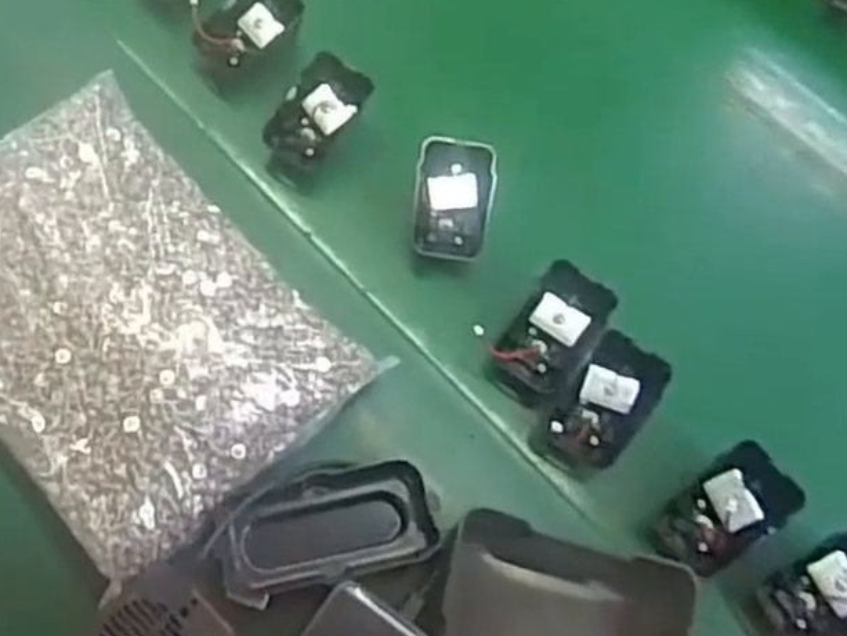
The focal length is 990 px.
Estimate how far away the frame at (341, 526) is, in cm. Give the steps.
Endpoints: (217, 560), (428, 497)
Real size ≈ 11.5 cm
Size in the image = √((428 − 217)² + (560 − 497)²) = 220 px
Depth = focal length × real size / size in the image = 990 × 11.5 / 220 = 51.8 cm
